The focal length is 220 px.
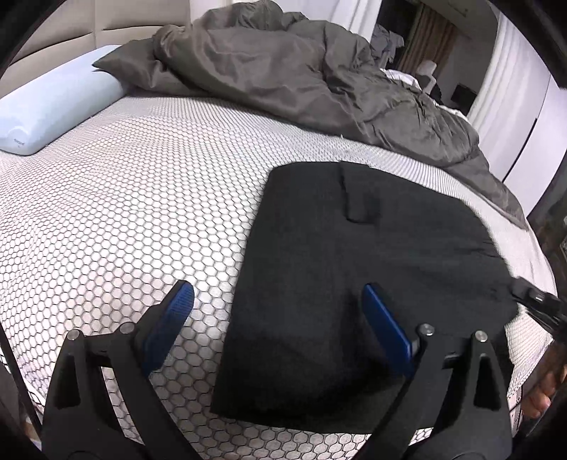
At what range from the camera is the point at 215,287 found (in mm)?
149

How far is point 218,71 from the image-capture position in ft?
1.370

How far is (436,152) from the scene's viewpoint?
50.7cm

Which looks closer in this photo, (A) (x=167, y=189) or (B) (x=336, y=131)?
(A) (x=167, y=189)

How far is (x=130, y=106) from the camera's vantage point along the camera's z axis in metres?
0.404

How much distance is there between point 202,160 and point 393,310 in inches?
10.93

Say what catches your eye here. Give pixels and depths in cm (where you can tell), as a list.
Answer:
- light blue bolster pillow [53,110]
- honeycomb mattress [124,212]
- black pants [354,265]: 15.3 cm
- crumpled grey duvet [319,81]: 45.6 cm

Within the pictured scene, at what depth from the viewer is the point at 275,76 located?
0.431 metres

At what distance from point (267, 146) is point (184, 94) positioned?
0.355 m

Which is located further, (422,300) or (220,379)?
(422,300)

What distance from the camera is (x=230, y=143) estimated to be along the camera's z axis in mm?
324

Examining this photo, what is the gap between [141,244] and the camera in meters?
0.159

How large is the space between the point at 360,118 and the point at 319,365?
1.646ft

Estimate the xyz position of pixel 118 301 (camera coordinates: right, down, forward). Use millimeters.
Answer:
(-115, 55, 120)

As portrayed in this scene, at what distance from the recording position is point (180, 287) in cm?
9.9

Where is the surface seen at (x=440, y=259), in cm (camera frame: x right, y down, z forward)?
(15.7, 3.2, 16.7)

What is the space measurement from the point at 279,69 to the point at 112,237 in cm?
50.8

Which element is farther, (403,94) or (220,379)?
(403,94)
